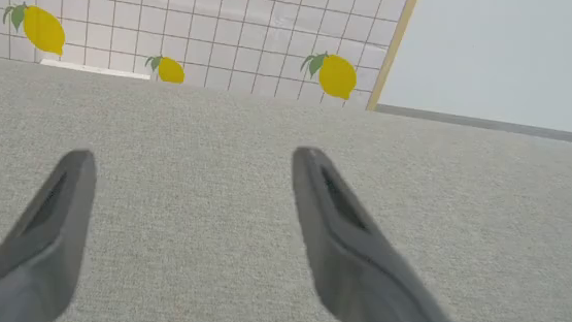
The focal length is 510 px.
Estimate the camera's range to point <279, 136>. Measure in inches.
Around 16.7 in.
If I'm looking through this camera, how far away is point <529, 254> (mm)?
Somewhere near 373 mm.
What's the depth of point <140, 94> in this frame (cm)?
43.8 cm from the camera.
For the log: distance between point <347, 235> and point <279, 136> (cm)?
I get 32.9 cm.
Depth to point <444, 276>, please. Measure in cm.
That's 32.9 cm.
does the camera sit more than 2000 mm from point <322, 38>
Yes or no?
No.
